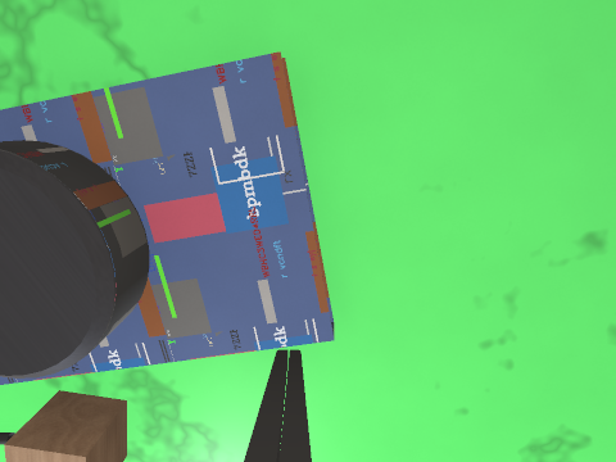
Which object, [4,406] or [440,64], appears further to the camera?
[4,406]

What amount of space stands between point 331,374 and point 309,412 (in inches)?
0.99

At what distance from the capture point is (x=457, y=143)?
160 mm

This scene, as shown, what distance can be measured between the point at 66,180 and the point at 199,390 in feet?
0.400

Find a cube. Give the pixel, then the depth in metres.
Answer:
[72, 431], 0.181 metres

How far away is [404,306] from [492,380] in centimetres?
5.8

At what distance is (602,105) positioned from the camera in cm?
15.3

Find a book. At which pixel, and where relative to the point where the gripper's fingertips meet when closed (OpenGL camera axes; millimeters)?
[190, 205], offset (-38, 65, 19)

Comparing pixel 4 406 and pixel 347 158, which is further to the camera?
pixel 4 406

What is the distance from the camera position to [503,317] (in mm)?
179

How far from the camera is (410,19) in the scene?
0.149m

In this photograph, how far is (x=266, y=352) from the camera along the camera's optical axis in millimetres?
192

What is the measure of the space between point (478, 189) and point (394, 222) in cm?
3.7

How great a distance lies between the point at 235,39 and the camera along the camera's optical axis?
6.10 inches

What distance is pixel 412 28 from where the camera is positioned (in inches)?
5.91

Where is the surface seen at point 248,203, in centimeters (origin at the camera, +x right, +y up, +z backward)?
(-2.4, 1.1, -15.7)

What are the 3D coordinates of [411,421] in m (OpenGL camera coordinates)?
(0.052, -0.095, -0.197)

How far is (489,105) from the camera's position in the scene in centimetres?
15.6

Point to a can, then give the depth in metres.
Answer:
(17, 256), 0.130 metres
